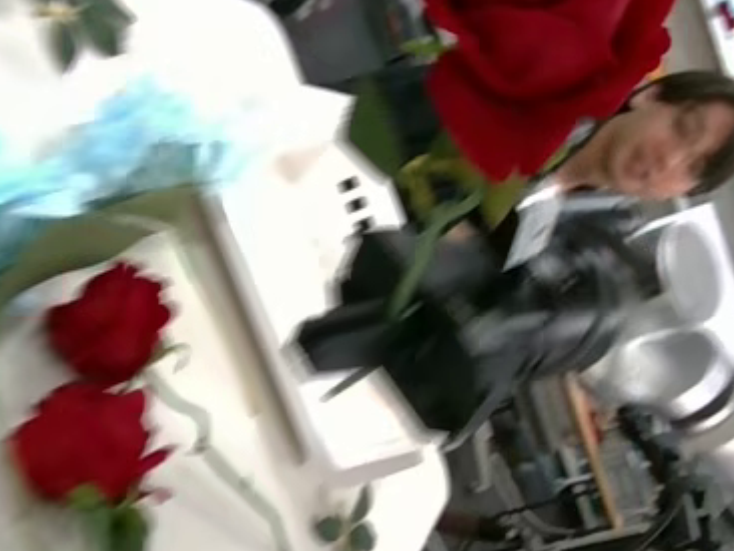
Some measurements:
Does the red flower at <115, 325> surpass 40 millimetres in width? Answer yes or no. Yes.
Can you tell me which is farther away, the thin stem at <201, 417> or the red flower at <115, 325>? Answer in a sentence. It would be the thin stem.
